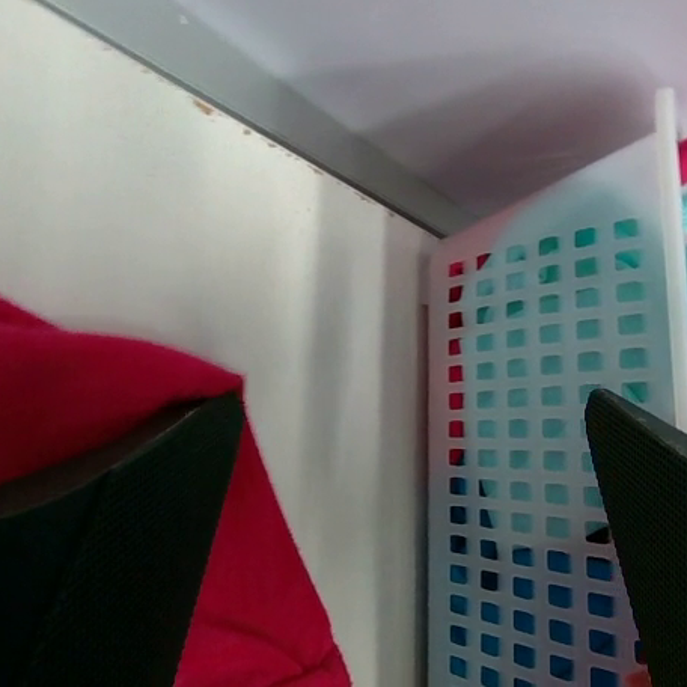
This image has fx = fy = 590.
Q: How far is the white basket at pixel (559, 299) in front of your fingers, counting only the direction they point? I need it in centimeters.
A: About 5.2 cm, forward only.
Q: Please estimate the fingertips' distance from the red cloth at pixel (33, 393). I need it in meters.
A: My estimate: 0.080 m.
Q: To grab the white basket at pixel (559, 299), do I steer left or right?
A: The white basket at pixel (559, 299)? right.
